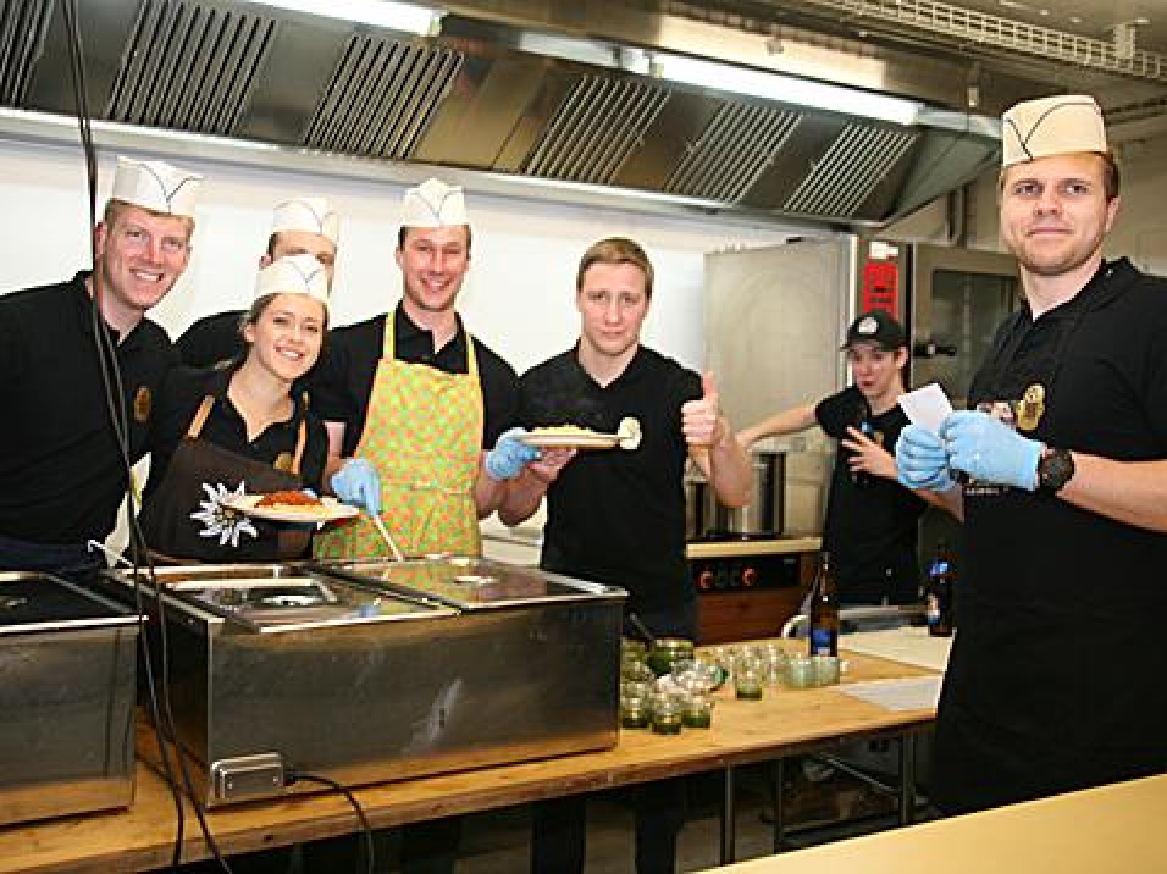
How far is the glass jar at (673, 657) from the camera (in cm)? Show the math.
Opposite edges: (646, 656), (694, 656)
Real size ≈ 9.9 cm
Size in the image = 694 − 646 = 48 px
Focal length ≈ 1220 px
Distance = focal length × real size ÷ size in the image = 1220 × 9.9 ÷ 48 = 251.6 cm
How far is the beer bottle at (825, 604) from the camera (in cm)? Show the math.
Opposite edges: (823, 552), (823, 657)
Real size ≈ 24.9 cm
Size in the image = 657 − 552 = 105 px
Distance = focal length × real size ÷ size in the image = 1220 × 24.9 ÷ 105 = 289.3 cm
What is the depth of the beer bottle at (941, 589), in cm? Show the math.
Opposite edges: (940, 543), (938, 636)
Real size ≈ 26.8 cm
Size in the image = √((940 − 938)² + (636 − 543)²) = 93 px
Distance = focal length × real size ÷ size in the image = 1220 × 26.8 ÷ 93 = 351.6 cm
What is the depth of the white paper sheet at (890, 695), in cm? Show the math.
Opposite edges: (838, 690), (942, 681)
Real size ≈ 22.0 cm
Size in the image = √((942 − 838)² + (690 − 681)²) = 104 px
Distance = focal length × real size ÷ size in the image = 1220 × 22.0 ÷ 104 = 258.1 cm
